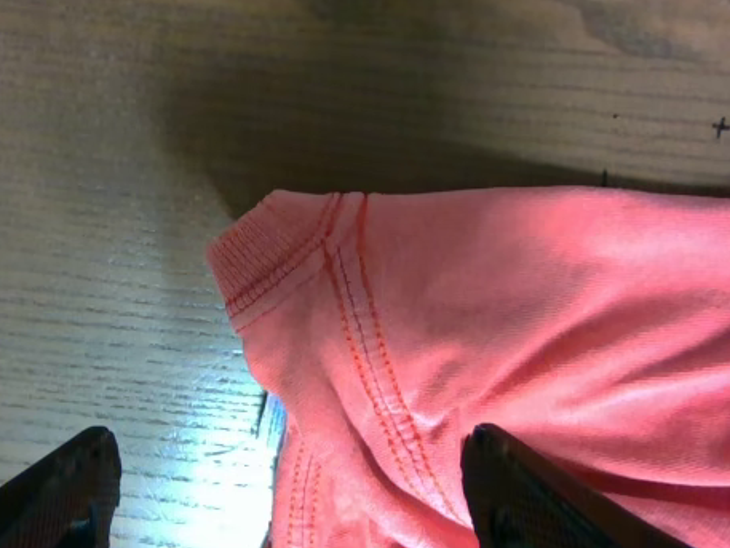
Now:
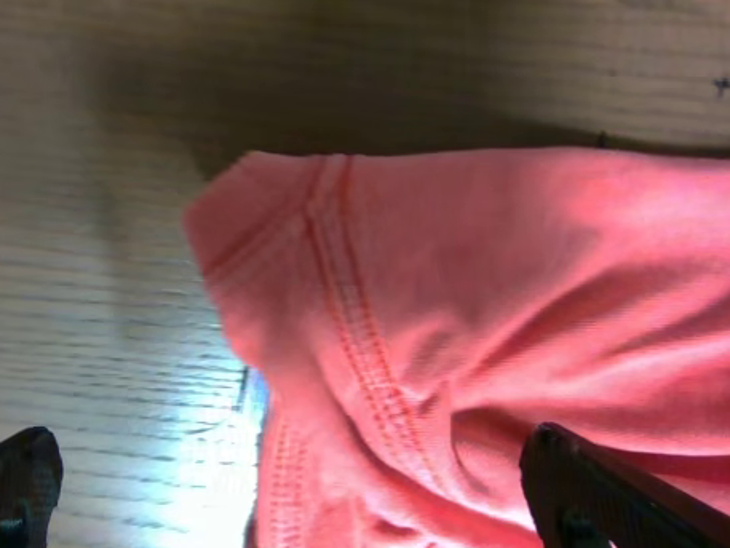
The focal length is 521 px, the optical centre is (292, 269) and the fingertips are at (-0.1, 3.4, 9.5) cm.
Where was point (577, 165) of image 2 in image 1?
[581, 202]
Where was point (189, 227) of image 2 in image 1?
[214, 261]
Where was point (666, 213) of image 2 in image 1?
[668, 249]
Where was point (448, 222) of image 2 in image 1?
[458, 257]
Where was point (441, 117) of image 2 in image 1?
[453, 156]
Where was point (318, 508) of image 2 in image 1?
[332, 531]
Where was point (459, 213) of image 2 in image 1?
[468, 248]
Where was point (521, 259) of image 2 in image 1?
[527, 292]
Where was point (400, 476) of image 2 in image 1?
[412, 500]
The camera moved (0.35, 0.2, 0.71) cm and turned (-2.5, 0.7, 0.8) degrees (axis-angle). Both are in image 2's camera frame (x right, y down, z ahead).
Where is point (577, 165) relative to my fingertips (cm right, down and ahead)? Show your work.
Same point in image 1: (581, 202)
Lens distortion: small, but the parallax is too slight for a reliable depth
Depth by eye: about 14.1 cm
Right of the camera = (x - centre x) * depth / focal length = (577 - 292) * 14.1 / 521 = 7.7 cm
Down from the camera = (y - centre y) * depth / focal length = (165 - 269) * 14.1 / 521 = -2.8 cm
Offset = (right, down, depth) - fingertips = (7.7, -2.8, 14.1) - (-0.1, 3.4, 9.5) = (7.8, -6.2, 4.6) cm
Would closing now pinch that exact spot? no
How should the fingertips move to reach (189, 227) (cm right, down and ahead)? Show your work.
Same point in image 1: (214, 261)
Lens distortion: small
Without the rotation = (214, 261) rotated by (2.5, -0.7, -0.8) degrees = (207, 239)
Disparity in x = 207 - 189 = 18 px
Pixels from centre = 207 - 292 = -85 px
Depth = (focal length * move right - pixels from centre * move ahead) / disparity = (521 * 0.35 - (-85) * 0.71) / 18 = (182.35 - (-60.35)) / 18 = 242.7 / 18 = 13.5 cm
Right of the camera = (x - centre x) * depth / focal length = (189 - 292) * 13.5 / 521 = -2.7 cm
Down from the camera = (y - centre y) * depth / focal length = (227 - 269) * 13.5 / 521 = -1.1 cm
Offset = (right, down, depth) - fingertips = (-2.7, -1.1, 13.5) - (-0.1, 3.4, 9.5) = (-2.6, -4.5, 4.0) cm
Would closing now pinch that exact spot? no
